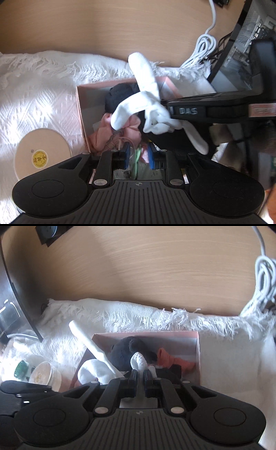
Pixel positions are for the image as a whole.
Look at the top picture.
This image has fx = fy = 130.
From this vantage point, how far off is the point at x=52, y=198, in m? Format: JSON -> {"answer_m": 0.041}
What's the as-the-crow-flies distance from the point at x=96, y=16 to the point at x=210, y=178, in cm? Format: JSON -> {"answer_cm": 28.9}
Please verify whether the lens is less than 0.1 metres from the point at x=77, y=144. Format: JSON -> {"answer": false}
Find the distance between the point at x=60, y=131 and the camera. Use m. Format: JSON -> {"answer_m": 0.196}
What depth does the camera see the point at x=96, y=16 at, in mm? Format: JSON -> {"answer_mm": 190}
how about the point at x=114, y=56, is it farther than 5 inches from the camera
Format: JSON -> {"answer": true}
